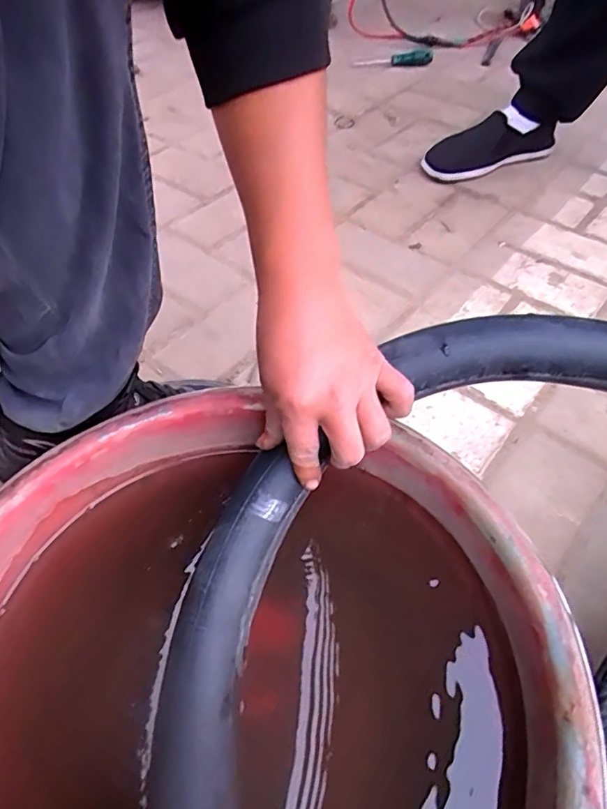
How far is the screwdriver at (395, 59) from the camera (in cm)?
109.0
